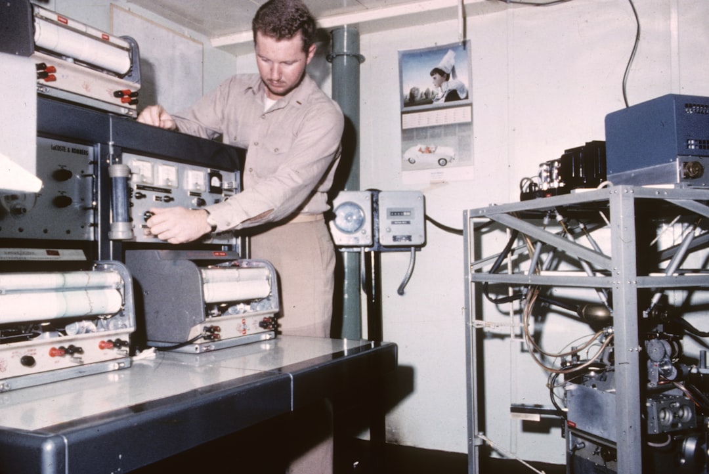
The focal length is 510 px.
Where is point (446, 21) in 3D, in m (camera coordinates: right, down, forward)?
(0.56, -1.30, 3.11)

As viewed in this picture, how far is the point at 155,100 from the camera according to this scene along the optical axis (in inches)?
114

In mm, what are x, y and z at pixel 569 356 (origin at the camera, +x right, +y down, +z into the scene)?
(1230, 685, 2939)

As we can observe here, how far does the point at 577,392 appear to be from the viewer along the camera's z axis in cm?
203

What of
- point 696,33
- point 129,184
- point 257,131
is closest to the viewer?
point 129,184

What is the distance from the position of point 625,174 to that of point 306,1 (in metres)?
1.88

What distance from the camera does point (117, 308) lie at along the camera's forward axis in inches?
52.7

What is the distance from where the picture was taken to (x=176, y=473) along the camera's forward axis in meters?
1.95

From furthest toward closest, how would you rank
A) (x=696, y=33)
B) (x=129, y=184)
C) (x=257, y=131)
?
(x=696, y=33) > (x=257, y=131) > (x=129, y=184)

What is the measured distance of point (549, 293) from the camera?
2910 mm

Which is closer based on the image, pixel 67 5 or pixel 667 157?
pixel 667 157

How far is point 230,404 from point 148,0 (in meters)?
2.53

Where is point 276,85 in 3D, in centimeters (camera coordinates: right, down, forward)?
(-32, -62, 209)

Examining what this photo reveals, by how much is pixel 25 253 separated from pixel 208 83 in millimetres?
2226

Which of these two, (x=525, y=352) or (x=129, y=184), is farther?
(x=525, y=352)

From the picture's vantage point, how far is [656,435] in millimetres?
1953

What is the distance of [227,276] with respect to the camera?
167 centimetres

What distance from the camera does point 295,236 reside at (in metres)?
2.17

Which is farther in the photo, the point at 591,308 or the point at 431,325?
the point at 431,325

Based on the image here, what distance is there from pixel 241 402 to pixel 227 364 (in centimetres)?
32

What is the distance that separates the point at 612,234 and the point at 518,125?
144 cm

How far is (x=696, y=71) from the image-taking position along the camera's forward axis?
2.67 meters

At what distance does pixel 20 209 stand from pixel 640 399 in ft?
6.57
